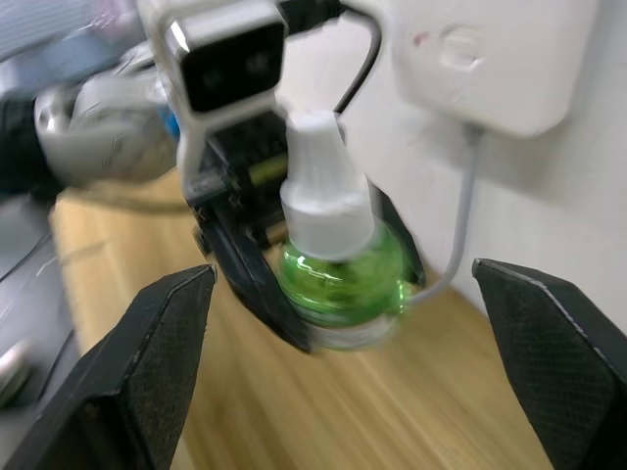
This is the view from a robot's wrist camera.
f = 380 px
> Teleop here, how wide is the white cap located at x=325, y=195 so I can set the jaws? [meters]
0.029 meters.
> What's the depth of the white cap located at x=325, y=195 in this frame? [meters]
0.118 meters.
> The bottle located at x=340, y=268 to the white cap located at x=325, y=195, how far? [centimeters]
2.6 centimeters.
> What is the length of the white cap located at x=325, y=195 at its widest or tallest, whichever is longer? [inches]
1.9 inches.
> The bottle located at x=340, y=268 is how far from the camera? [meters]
0.129 meters.
